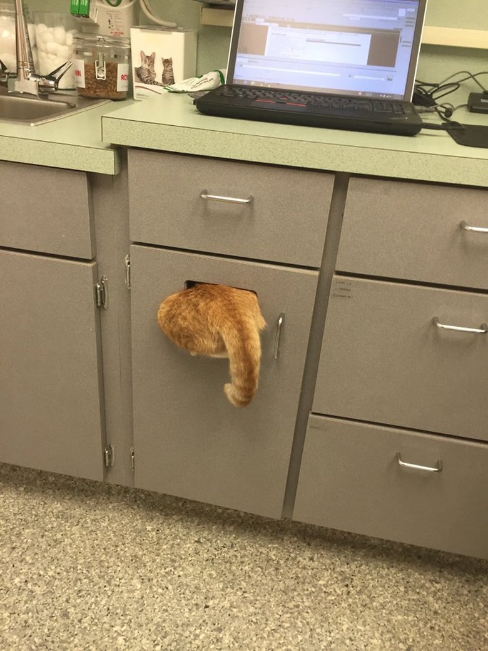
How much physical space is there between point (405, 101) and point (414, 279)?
399 millimetres

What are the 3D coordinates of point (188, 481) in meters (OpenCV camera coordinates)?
(-0.13, 0.36, 1.25)

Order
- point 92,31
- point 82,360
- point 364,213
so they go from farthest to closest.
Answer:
point 92,31, point 82,360, point 364,213

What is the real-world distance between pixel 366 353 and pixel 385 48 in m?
0.61

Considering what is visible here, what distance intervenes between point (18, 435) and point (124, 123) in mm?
782

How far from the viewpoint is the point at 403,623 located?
1166 mm

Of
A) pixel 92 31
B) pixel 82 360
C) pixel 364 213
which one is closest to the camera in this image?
pixel 364 213

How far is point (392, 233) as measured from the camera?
91cm

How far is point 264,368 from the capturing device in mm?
1068

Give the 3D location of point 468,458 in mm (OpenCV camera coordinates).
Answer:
(445, 264, 1075)

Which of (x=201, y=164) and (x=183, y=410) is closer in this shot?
(x=201, y=164)

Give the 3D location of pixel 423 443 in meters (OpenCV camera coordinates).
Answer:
(0.36, 0.24, 1.08)

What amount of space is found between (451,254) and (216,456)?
2.13 ft

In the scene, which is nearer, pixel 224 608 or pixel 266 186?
pixel 266 186

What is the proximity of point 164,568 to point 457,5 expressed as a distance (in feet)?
4.79

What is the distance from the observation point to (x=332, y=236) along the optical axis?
37.1 inches

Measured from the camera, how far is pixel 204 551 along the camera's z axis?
4.26 ft

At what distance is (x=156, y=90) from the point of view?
1324 mm

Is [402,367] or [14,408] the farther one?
[14,408]

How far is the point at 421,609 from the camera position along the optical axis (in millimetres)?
1197

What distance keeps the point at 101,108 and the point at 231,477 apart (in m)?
0.91

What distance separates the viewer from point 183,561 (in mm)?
1270

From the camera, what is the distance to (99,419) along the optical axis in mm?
1212
